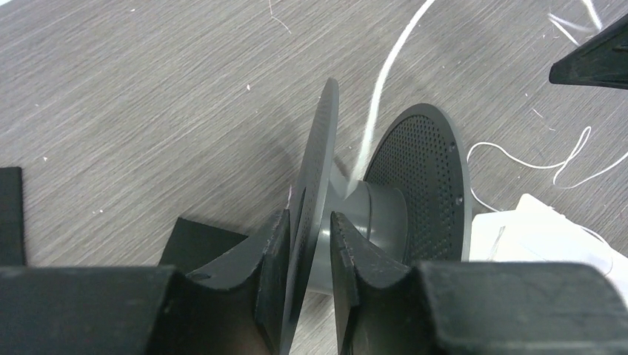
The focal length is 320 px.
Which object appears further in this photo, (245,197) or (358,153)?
(358,153)

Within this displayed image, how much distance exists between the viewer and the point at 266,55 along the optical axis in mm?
345

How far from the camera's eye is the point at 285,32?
1.155 feet

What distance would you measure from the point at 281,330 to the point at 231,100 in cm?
26.6

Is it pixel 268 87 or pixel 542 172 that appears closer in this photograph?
pixel 268 87

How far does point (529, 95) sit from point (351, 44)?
0.224 m

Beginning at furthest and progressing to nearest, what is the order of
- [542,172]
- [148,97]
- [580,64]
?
1. [542,172]
2. [148,97]
3. [580,64]

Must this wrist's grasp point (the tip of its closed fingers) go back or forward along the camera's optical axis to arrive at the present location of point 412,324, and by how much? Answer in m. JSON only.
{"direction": "back", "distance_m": 0.111}

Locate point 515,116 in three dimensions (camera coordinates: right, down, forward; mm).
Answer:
(238, -75, 375)

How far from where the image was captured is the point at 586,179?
0.373 metres

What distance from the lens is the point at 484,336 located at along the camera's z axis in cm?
2.9

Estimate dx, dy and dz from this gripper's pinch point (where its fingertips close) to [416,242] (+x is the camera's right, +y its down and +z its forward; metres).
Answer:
(0.060, 0.017, 0.029)

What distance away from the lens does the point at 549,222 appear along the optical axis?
27.2cm

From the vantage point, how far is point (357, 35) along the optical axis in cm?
36.4

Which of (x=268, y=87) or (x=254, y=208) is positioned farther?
(x=268, y=87)

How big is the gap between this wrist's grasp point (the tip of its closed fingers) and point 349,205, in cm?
4.5

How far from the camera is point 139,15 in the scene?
0.333 m

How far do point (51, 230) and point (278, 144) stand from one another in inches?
8.78

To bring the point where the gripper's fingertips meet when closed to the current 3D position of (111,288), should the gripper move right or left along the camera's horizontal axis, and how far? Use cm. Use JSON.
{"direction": "left", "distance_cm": 1.8}

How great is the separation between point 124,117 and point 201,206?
118 mm

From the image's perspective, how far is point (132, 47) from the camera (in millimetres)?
326

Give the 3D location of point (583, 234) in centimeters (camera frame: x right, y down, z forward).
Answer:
(23.2, 4.8, 27.3)

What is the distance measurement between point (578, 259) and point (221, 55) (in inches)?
16.09

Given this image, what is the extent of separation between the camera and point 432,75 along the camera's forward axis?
14.50 inches

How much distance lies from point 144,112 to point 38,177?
111mm

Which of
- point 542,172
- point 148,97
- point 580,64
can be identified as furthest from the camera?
point 542,172

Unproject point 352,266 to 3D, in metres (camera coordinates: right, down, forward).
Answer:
(0.010, 0.022, 0.082)
